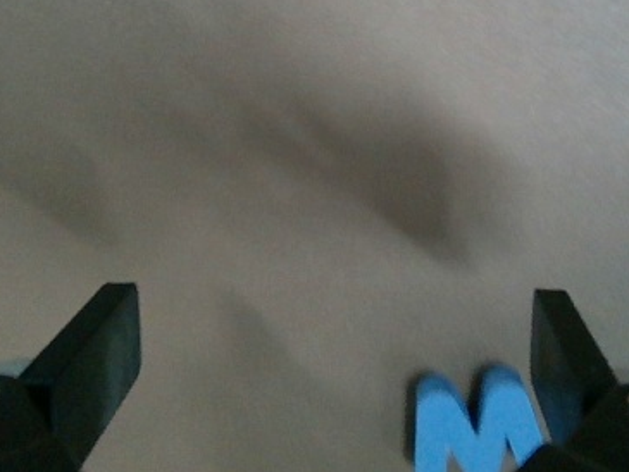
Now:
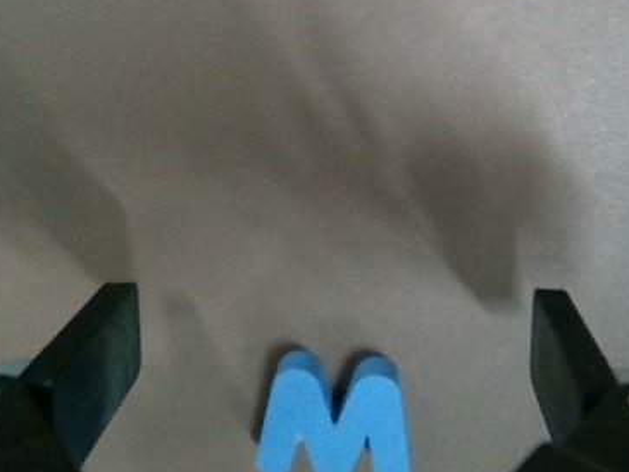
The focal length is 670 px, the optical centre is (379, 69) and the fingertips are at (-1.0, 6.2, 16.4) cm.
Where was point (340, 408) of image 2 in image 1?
[478, 420]
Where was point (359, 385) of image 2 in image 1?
[491, 396]
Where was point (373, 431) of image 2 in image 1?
[511, 434]
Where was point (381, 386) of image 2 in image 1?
[511, 394]
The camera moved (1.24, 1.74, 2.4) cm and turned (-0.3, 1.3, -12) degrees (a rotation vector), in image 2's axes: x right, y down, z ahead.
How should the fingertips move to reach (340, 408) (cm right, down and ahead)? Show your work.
Match in image 1: (478, 420)
Lens distortion: small
Corrected for the turn = (478, 420) rotated by (0.3, -1.3, 12) degrees = (388, 426)
Disparity in x = 388 - 340 = 48 px
Pixels from centre = 388 - 379 = 9 px
Depth = (focal length * move right - pixels from centre * move ahead) / disparity = (670 * 1.24 - 9 * 2.4) / 48 = (830.8 - 21.6) / 48 = 809.2 / 48 = 16.9 cm
Right of the camera = (x - centre x) * depth / focal length = (340 - 379) * 16.9 / 670 = -1.0 cm
Down from the camera = (y - centre y) * depth / focal length = (408 - 69) * 16.9 / 670 = 8.6 cm
Offset = (right, down, depth) - fingertips = (-1.0, 8.6, 16.9) - (-1.0, 6.2, 16.4) = (0.0, 2.4, 0.5) cm
Between the fingers? no
